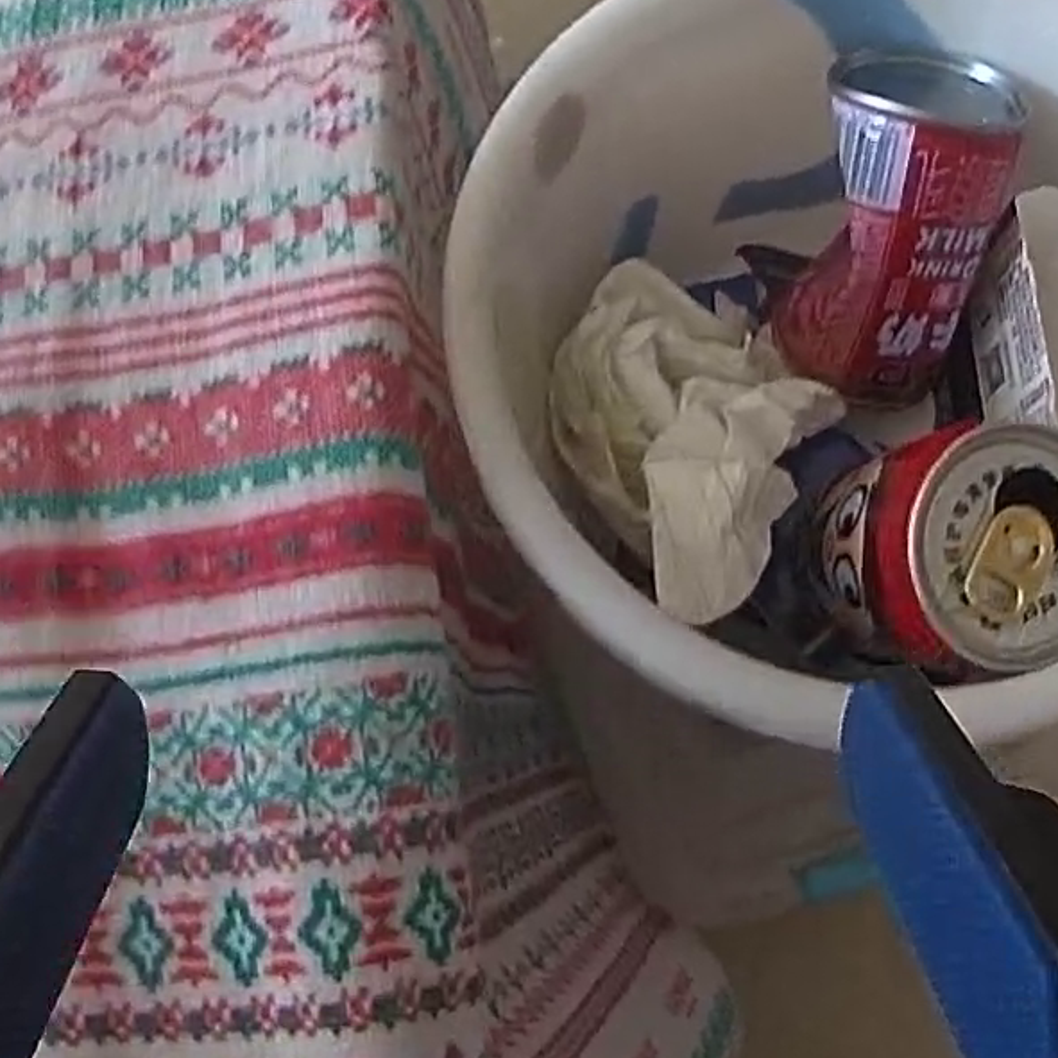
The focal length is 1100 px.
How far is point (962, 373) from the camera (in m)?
0.28
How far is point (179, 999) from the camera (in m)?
0.16
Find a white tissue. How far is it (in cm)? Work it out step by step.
Location: (674, 416)
Opposite edges: (552, 373), (781, 513)
Size in the image = √((781 - 552)² + (513 - 373)²) = 268 px
True size ≈ 6.1 cm
Depth = focal length · true size / size in the image = 1100 · 6.1 / 268 = 25.0 cm
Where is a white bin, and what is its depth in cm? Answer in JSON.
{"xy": [674, 124], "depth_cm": 27.2}
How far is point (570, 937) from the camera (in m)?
0.27
